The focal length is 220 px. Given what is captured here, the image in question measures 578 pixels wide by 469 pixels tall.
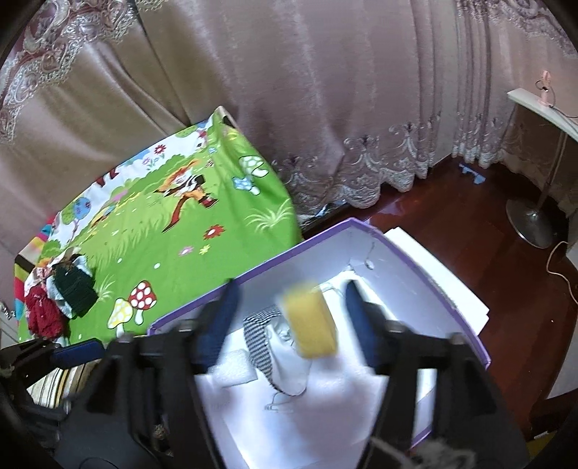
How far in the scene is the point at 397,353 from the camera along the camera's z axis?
61 mm

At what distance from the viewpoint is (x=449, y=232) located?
3.004 feet

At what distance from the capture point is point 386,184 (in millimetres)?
1138

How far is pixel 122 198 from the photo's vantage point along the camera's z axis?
0.535 m

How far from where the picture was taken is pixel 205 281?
26.1 cm

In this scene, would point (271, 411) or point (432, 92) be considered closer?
point (271, 411)

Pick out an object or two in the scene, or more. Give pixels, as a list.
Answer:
- yellow sponge [313, 323]

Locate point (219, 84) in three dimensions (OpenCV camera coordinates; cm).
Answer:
(-21.8, -42.4, 55.3)

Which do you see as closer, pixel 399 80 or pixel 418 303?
pixel 418 303

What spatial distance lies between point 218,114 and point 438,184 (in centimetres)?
129.4

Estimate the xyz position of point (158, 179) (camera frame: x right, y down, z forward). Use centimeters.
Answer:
(-37.4, -12.6, 53.6)

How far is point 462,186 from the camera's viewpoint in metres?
1.104

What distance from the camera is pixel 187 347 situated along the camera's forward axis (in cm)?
6.3

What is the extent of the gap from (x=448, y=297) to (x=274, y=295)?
215mm

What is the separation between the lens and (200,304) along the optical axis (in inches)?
9.40

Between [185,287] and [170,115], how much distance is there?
1.967 ft

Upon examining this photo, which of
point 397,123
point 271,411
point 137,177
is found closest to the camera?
point 271,411

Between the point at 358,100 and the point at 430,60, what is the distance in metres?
0.435
